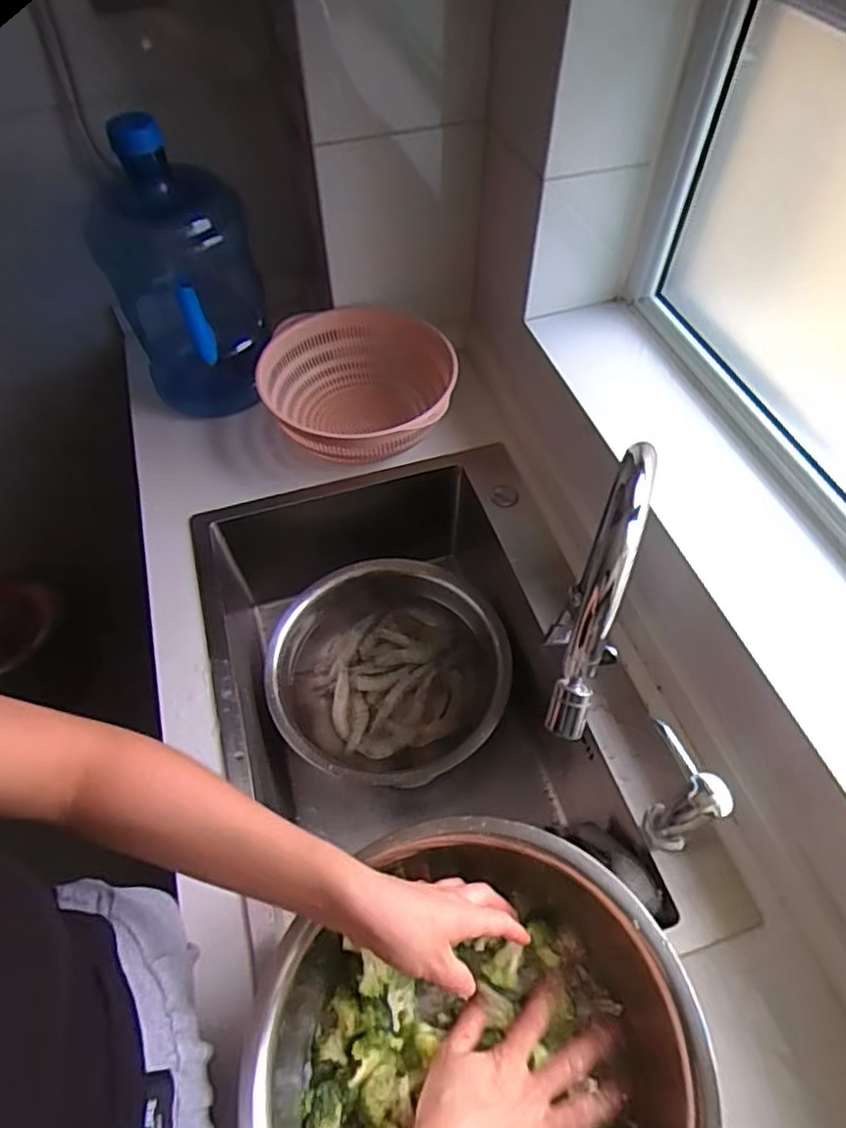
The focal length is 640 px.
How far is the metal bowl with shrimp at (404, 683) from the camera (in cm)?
89.4
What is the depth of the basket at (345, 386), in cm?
93.6
